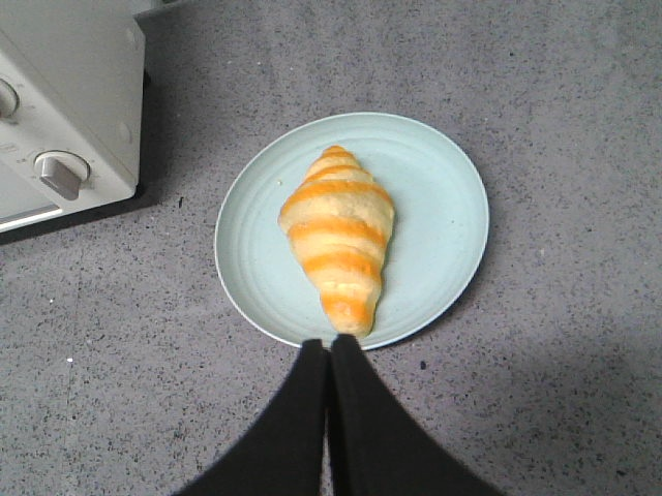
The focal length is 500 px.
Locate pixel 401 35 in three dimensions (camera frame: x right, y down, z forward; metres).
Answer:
(0.064, -0.193, 0.488)

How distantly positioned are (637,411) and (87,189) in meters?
0.405

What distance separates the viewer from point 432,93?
442 mm

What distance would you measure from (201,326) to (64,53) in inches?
8.48

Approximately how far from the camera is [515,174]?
1.255ft

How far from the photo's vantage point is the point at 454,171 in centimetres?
37.7

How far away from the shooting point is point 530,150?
390mm

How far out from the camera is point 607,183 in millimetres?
362

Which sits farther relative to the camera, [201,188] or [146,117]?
[146,117]

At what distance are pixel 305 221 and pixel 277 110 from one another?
0.170 m

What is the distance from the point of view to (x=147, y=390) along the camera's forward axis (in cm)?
35.9

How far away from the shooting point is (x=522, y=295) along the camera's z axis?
33.5cm

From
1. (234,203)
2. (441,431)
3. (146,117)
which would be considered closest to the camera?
(441,431)

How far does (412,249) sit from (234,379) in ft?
0.507

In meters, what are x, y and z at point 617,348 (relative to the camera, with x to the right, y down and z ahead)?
(0.168, 0.067, 0.305)

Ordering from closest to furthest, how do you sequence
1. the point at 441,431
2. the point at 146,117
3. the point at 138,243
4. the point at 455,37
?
the point at 441,431
the point at 138,243
the point at 455,37
the point at 146,117

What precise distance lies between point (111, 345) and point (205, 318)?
0.246 ft

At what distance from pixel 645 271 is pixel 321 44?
352mm

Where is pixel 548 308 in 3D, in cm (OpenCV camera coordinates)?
(13.7, 4.6, 32.7)

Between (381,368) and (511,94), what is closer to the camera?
(381,368)

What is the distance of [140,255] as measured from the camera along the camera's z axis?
16.61 inches

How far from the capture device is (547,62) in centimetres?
43.0

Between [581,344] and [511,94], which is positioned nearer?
[581,344]
